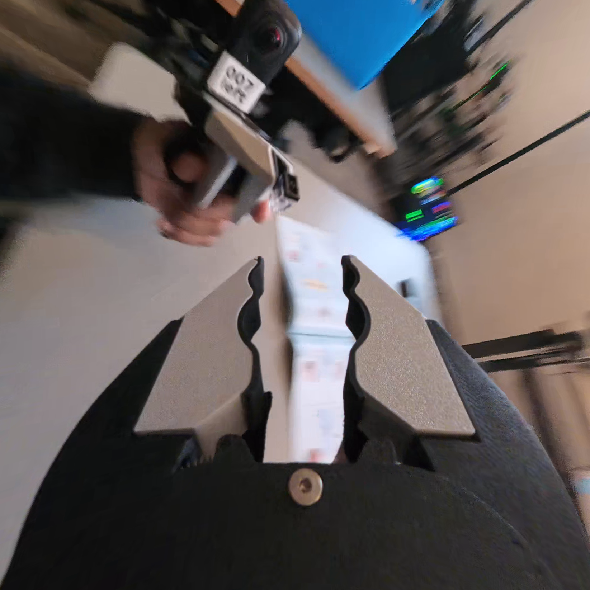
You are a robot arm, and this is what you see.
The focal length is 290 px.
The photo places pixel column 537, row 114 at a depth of 253.5 centimetres.
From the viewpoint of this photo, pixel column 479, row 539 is 4.5 centimetres away.
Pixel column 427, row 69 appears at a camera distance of 116.2 centimetres.
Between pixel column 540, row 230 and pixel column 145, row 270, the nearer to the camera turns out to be pixel column 145, row 270.
